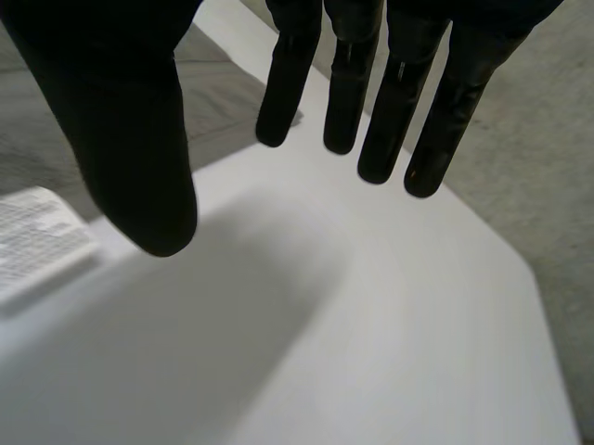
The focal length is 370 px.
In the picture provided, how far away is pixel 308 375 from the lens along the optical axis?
19.3 centimetres

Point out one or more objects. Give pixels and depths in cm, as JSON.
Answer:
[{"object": "label", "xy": [32, 236], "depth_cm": 15.8}]

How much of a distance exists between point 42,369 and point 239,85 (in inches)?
13.11

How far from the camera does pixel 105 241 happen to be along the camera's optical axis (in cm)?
17.6

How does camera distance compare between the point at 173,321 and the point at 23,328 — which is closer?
the point at 23,328

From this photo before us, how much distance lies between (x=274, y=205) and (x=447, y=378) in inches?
7.02

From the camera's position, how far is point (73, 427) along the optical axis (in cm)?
12.4

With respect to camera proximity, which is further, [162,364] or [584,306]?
[584,306]

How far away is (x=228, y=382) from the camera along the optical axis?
0.166 m

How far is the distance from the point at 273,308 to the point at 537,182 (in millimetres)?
565

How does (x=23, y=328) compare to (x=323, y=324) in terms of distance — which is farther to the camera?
(x=323, y=324)

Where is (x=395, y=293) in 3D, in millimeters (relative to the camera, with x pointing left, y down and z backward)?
(-81, 59, -292)

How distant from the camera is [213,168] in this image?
0.261 meters

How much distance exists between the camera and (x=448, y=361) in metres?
0.276

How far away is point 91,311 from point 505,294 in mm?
459

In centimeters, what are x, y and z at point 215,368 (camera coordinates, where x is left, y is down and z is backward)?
(3.6, 6.8, -16.7)

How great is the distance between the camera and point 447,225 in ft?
1.588

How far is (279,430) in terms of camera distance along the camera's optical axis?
0.540ft
